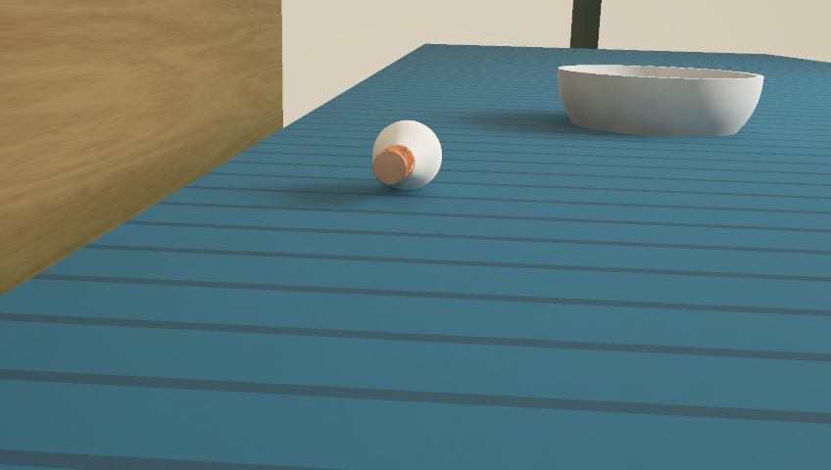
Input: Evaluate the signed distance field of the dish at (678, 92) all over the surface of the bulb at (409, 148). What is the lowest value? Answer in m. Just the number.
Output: 0.19
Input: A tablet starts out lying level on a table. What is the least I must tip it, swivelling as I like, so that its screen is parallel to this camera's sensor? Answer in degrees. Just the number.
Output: 76
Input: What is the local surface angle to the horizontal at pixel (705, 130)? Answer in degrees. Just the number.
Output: 56
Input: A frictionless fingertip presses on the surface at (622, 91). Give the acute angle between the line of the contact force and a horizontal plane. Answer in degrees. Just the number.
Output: 7
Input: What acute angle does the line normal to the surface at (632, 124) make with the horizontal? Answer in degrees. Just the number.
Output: 32
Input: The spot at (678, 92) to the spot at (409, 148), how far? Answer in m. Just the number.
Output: 0.22
